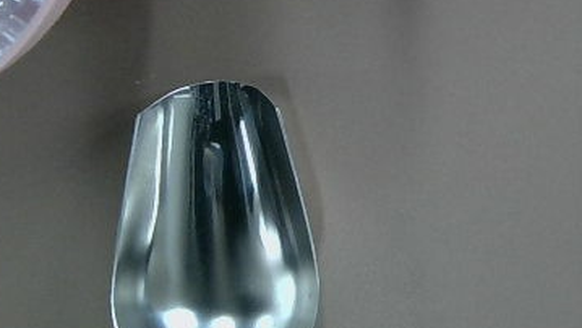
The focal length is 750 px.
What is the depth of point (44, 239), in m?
0.385
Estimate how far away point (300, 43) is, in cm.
37.8
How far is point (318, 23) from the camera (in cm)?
37.7
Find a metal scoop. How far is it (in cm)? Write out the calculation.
Position in the image: (216, 275)
Edges: (114, 275), (316, 275)
Size in the image = 316 - 114 = 202 px
True size ~ 9.5 cm
Depth = focal length * true size / size in the image = 750 * 9.5 / 202 = 35.3 cm
